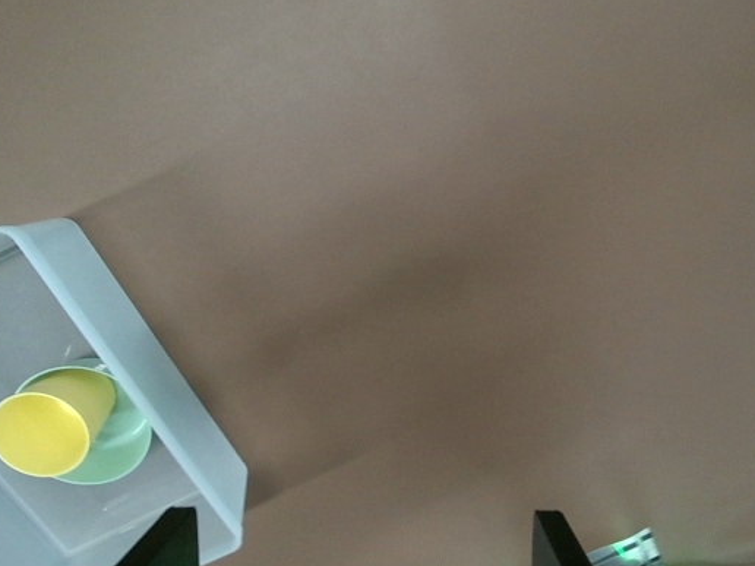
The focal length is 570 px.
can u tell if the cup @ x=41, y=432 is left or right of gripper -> Left
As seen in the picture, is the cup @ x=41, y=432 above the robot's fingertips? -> Yes
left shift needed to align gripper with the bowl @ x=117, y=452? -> Yes
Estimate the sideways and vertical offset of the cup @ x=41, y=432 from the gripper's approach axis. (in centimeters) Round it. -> Left by 26 centimeters, down by 6 centimeters
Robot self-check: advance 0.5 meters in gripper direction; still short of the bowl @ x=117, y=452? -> No
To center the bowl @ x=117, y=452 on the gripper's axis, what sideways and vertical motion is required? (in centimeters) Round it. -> Left by 25 centimeters, down by 10 centimeters
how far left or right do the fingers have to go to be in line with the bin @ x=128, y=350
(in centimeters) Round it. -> Left by 21 centimeters
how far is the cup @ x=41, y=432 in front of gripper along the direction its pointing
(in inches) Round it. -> 10 inches
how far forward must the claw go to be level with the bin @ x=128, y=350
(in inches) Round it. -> 11 inches
